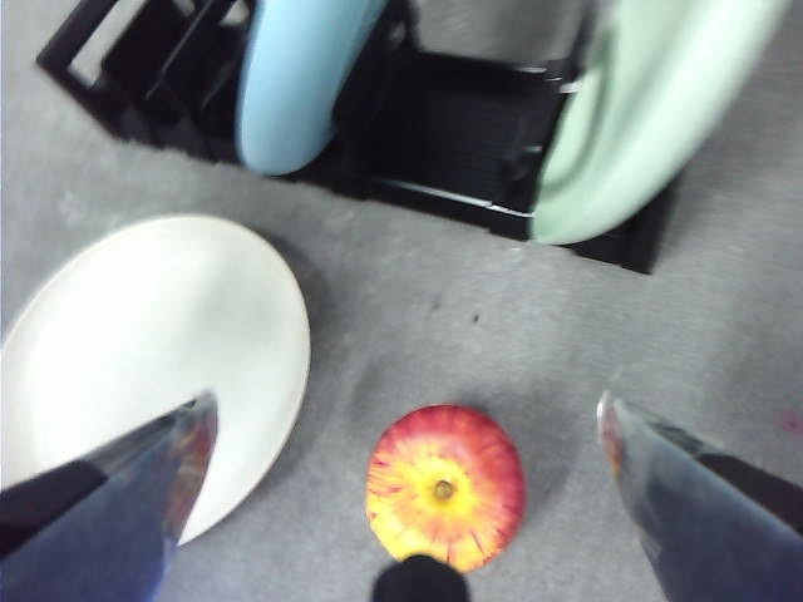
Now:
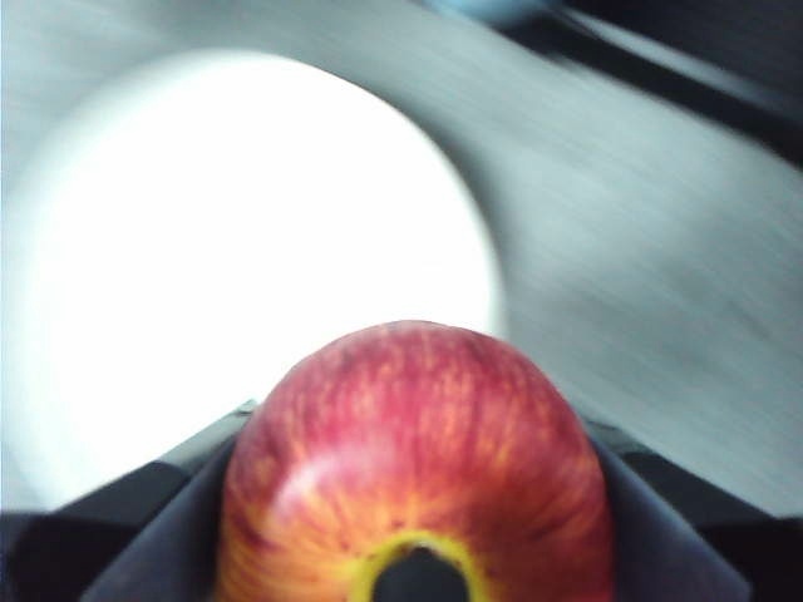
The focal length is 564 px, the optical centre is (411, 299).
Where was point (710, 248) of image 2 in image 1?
[446, 282]
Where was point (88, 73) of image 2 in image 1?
[51, 245]
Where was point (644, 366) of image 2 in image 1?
[418, 358]
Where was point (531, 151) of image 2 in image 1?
[338, 245]
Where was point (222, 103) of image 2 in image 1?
[140, 245]
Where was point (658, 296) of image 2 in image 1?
[420, 315]
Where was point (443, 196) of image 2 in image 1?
[278, 272]
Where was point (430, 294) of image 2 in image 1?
[279, 336]
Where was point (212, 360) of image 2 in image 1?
[134, 413]
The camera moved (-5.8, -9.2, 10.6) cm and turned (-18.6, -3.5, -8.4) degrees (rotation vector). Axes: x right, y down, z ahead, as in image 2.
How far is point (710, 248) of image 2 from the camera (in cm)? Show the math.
In image 1: (446, 282)
Lens distortion: small
Without the rotation = (446, 282) rotated by (18.6, 3.5, 8.4) degrees = (501, 99)
Parallax in x = 501 − 710 = -209 px
Pixels from centre = 501 − 411 = 90 px
Depth = (focal length × move right − pixels from centre × move ahead) ÷ parallax = (564 × (-5.8) − 90 × 10.6) ÷ (-209) = (-3271.2 − 954) ÷ (-209) = -4225.2 ÷ (-209) = 20.2 cm
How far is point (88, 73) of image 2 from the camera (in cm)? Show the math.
In image 1: (51, 245)
Lens distortion: small
Without the rotation = (51, 245) rotated by (18.6, 3.5, 8.4) degrees = (90, -2)
Parallax in y = -2 − 73 = -75 px
Pixels from centre = -2 − 299 = -301 px
Depth = (focal length × move down − pixels from centre × move ahead) ÷ parallax = (564 × (-9.2) − (-301) × 10.6) ÷ (-75) = (-5188.8 − (-3190.6)) ÷ (-75) = -1998.2 ÷ (-75) = 26.6 cm
